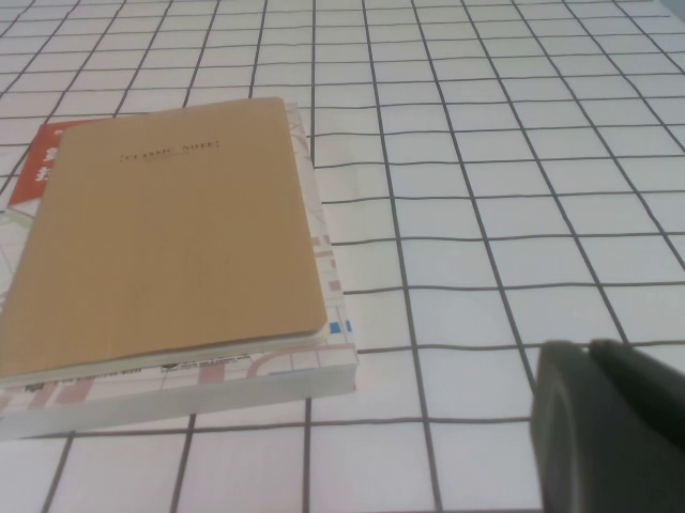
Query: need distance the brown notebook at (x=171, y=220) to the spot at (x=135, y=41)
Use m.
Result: Roughly 0.325 m.
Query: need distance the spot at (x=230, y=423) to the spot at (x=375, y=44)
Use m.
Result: Roughly 0.396 m.
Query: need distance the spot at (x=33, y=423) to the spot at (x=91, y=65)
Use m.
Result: Roughly 0.376 m.
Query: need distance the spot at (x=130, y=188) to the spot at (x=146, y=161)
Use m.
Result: Roughly 0.026 m.
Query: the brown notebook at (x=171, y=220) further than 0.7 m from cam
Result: No.
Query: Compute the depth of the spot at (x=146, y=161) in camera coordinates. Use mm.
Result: Roughly 373 mm.
